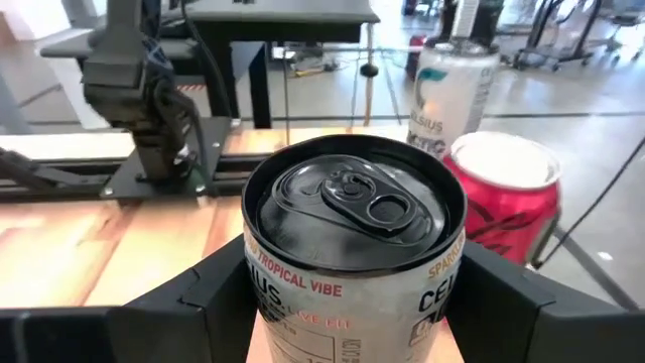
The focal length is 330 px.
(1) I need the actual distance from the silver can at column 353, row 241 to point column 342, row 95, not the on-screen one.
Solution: around 3182 mm
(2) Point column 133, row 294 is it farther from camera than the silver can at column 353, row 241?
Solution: yes
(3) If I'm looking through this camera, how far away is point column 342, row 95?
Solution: around 3132 mm
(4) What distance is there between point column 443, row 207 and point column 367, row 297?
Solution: around 33 mm
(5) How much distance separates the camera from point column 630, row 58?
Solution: around 4075 mm
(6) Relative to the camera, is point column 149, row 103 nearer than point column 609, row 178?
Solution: yes
